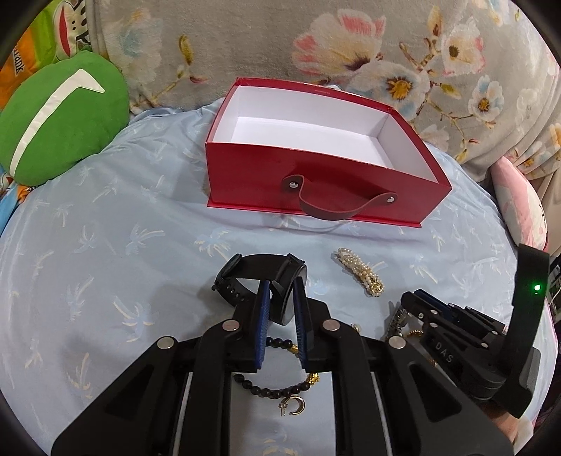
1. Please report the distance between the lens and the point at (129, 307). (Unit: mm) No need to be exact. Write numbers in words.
one hundred fifty-four millimetres
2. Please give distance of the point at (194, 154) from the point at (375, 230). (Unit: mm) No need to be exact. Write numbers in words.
two hundred ninety-five millimetres
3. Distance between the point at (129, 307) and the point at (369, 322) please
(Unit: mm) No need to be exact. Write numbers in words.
two hundred thirty-two millimetres
